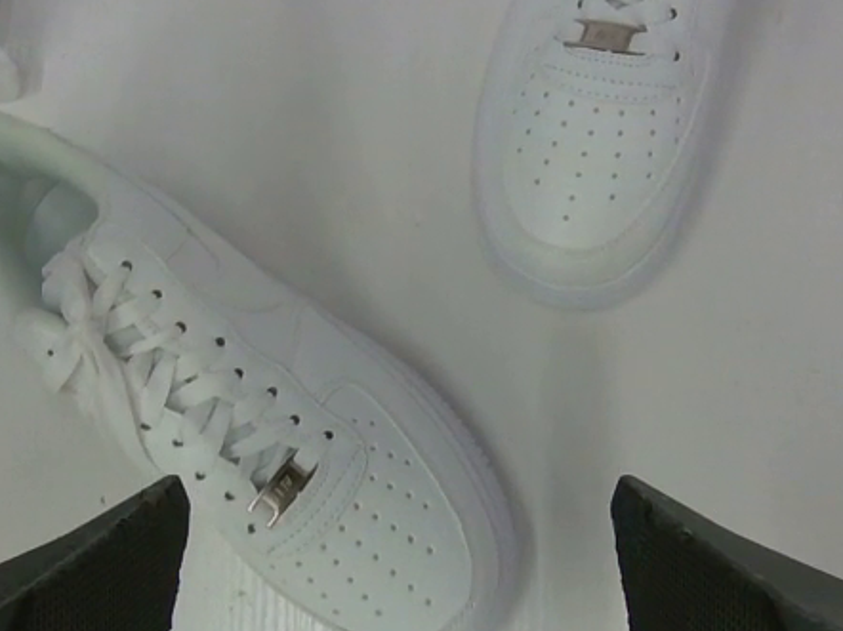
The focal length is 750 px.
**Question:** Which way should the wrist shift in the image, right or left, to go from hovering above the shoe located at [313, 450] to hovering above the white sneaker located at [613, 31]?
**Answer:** right

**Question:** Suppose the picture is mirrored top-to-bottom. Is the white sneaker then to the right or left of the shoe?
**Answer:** right

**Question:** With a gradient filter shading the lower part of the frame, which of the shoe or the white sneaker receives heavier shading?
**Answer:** the shoe

